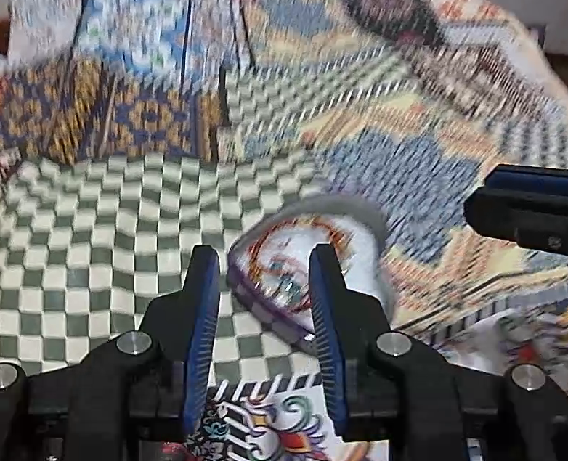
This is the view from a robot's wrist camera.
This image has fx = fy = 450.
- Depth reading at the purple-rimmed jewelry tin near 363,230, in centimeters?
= 28.0
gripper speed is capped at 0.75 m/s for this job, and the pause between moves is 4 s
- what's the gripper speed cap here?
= 0.75 m/s
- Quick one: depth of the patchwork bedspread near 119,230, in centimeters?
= 27.6
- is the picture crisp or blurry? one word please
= blurry
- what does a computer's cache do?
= it keeps recently or often used data close at hand so it can be reached faster.
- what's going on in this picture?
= a black two-fingered gripper is over a patterned patchwork cloth, with a small rounded container holding some reddish and shiny bits between or just beyond its fingers.
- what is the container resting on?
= the patterned patchwork cloth
